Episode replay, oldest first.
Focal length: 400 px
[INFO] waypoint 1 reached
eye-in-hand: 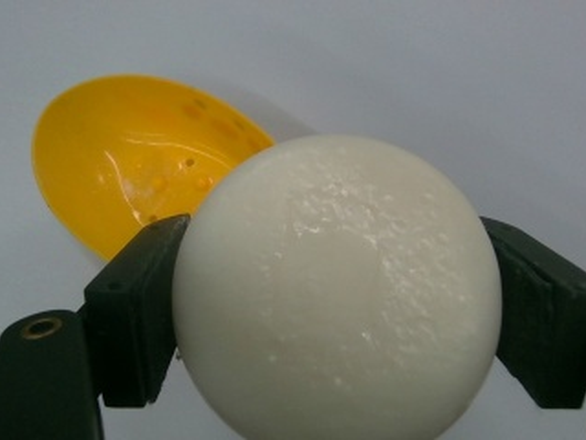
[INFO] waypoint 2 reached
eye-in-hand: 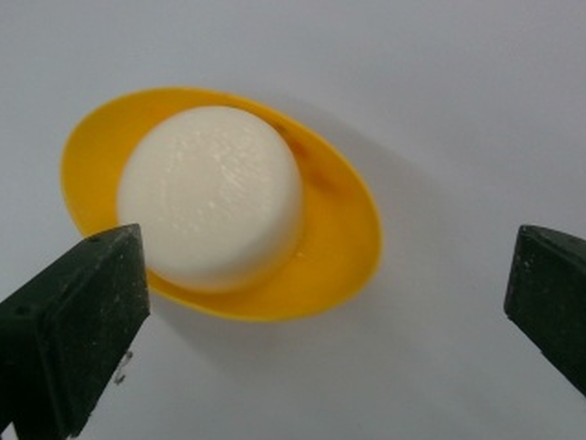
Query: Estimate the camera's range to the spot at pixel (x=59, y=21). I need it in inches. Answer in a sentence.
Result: It's 10.3 in away.
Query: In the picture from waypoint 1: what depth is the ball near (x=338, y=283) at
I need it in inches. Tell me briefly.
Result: Roughly 2.9 in from the viewpoint.
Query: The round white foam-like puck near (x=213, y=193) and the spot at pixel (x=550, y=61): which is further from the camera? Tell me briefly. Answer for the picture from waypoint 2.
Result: the spot at pixel (x=550, y=61)
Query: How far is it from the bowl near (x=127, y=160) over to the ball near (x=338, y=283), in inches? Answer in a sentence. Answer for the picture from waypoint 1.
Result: My estimate is 5.6 in.
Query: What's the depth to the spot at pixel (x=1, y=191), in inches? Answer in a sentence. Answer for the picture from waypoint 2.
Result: I'd say 8.9 in.
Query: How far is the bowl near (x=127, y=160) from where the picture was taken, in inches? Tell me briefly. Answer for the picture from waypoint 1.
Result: Roughly 7.1 in.
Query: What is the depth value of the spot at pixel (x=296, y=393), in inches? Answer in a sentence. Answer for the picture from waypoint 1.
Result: That's 2.8 in.
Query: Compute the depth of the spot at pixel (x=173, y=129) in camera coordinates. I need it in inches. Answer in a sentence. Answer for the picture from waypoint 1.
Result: It's 7.1 in away.
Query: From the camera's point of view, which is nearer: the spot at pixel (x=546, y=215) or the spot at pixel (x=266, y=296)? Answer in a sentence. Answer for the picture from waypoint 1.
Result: Pretty sure it's the spot at pixel (x=266, y=296).
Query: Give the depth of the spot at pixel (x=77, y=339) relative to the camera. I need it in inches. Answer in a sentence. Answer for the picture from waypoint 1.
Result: The spot at pixel (x=77, y=339) sits about 2.4 in away.
